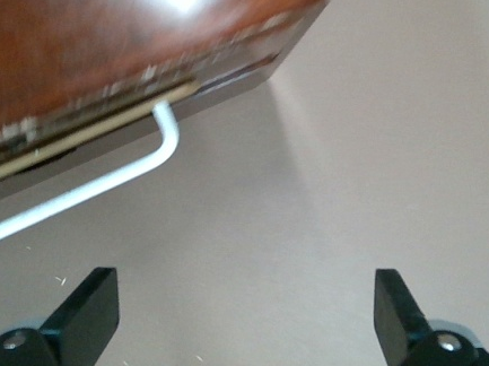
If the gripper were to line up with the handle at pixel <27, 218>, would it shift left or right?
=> Left.
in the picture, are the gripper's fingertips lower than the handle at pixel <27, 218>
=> Yes.
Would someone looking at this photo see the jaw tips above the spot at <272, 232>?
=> No.
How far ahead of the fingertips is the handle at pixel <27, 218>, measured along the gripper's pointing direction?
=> 8.5 centimeters.
